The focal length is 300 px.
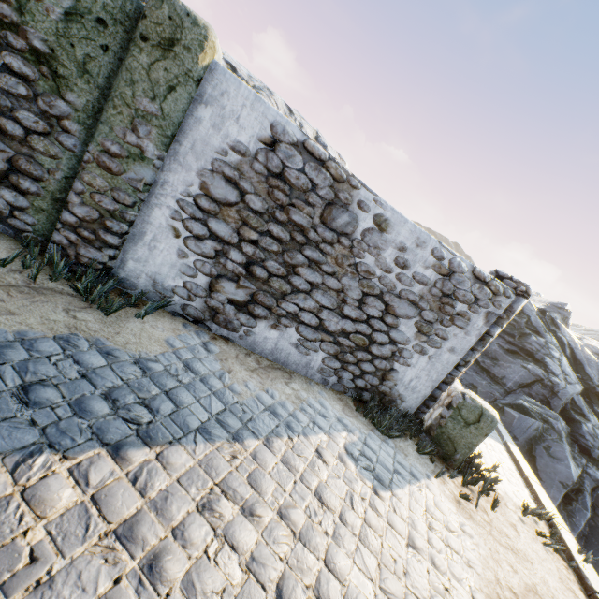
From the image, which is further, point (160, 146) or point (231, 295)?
point (231, 295)

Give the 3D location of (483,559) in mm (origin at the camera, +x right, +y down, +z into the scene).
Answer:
(2200, 3106, 3582)

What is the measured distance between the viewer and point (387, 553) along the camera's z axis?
2834 mm

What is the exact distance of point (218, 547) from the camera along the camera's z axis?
206 centimetres

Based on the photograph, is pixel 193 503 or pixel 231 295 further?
pixel 231 295

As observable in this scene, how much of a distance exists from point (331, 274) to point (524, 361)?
38.4ft

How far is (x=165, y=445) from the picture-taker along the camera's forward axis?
247cm

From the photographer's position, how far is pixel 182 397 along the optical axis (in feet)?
9.95

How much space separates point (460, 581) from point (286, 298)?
3.70m

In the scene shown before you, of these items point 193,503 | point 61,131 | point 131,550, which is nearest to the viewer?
point 131,550

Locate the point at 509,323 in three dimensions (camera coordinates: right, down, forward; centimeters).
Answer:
(942, 107, 1343)

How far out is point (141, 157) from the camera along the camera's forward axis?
135 inches

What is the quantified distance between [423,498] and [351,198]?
4092 millimetres

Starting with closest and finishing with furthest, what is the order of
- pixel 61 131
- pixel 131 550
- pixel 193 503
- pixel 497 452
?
1. pixel 131 550
2. pixel 193 503
3. pixel 61 131
4. pixel 497 452

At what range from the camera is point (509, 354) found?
12.5 m

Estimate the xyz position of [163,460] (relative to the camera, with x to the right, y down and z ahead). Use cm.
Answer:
(-107, 127, 236)

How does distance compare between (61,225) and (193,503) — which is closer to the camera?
(193,503)

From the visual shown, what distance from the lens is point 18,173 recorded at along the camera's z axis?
3.45m

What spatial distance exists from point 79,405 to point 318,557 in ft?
7.40

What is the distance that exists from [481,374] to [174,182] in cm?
1356

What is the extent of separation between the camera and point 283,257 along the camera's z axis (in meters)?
4.21

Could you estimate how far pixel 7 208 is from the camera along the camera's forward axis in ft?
11.7

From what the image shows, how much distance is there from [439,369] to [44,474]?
5.33 m
